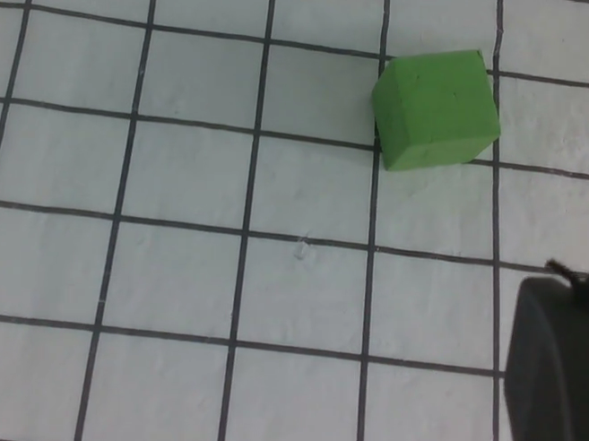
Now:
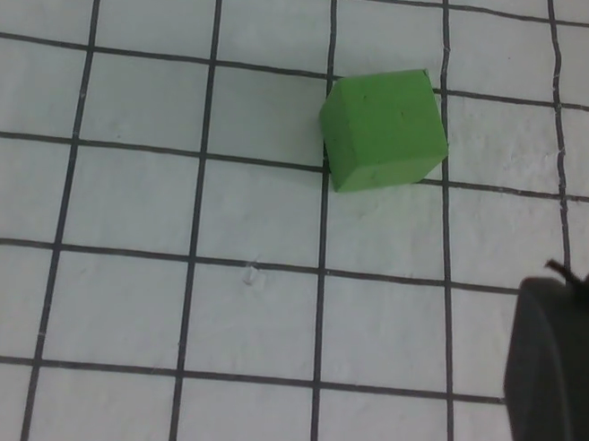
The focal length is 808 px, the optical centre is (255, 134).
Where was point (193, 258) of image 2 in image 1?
[246, 232]
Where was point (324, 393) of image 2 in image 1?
[371, 366]
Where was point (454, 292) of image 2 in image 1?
[503, 272]
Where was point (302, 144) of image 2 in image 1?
[354, 123]
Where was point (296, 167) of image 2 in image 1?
[348, 145]
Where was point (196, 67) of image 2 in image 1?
[251, 46]
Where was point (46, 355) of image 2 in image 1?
[105, 321]
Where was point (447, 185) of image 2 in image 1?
[498, 165]
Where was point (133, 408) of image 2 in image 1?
[187, 375]
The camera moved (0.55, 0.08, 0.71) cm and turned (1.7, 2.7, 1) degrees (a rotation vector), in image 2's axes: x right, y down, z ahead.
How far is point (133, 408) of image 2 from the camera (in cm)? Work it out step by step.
Match in image 1: (187, 375)
Lens distortion: small
With the camera's turn undone = (187, 375) rotated by (-1.7, -2.7, -1) degrees = (152, 404)
Parallax in x = 152 - 133 = 19 px
Pixels from centre = 152 - 255 = -103 px
Depth = (focal length × move right - pixels from centre × move ahead) / parallax = (808 × 0.55 - (-103) × 0.71) / 19 = (444.4 - (-73.13)) / 19 = 517.53 / 19 = 27.2 cm
